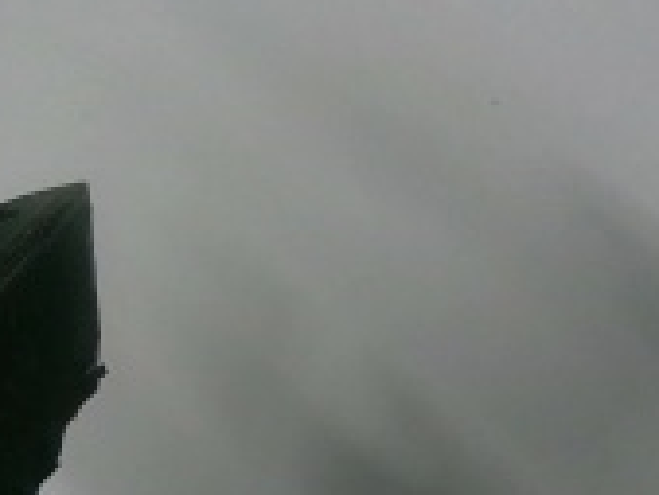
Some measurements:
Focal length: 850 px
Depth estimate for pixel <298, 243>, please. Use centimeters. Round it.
17 cm from the camera.

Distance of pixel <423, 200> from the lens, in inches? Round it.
7 in.

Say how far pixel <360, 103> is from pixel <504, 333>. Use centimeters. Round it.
Looks like 6 cm.

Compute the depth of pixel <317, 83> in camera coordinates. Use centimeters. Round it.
Looks like 18 cm.

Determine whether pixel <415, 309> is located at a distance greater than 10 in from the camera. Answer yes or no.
No.

